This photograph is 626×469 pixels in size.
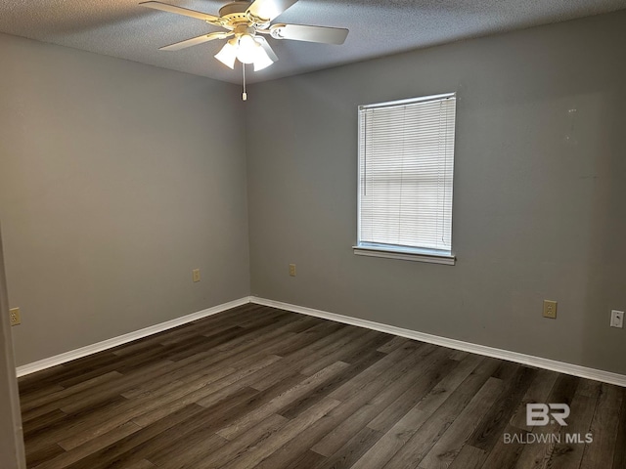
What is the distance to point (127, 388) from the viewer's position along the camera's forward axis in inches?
111

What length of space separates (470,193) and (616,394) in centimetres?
159

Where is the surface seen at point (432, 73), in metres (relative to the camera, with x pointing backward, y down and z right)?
(-3.29, -1.25, 0.93)

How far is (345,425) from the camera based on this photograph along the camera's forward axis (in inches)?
93.4

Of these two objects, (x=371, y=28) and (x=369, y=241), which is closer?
(x=371, y=28)

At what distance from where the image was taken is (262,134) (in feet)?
14.5

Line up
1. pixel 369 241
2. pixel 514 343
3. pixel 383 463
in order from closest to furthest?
pixel 383 463 < pixel 514 343 < pixel 369 241

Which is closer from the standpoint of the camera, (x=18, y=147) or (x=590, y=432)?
(x=590, y=432)

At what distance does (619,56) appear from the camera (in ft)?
8.56

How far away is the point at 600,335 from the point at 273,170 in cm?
310

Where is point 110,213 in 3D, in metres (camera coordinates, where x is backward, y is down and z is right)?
(-3.45, -0.17, -1.66)

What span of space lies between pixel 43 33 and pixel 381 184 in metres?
2.72

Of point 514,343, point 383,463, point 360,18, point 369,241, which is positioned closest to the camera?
point 383,463

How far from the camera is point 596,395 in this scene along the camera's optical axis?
264 centimetres

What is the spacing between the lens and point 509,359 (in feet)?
10.4

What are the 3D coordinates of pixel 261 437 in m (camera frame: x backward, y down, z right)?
(-2.27, 1.09, -0.28)

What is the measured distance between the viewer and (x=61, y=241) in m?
3.18

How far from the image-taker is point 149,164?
3.69 metres

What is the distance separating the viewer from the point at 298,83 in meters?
4.08

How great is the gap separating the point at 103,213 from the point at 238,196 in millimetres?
1451

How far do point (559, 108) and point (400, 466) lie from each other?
2.44 metres

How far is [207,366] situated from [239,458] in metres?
1.13

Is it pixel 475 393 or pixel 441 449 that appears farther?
pixel 475 393
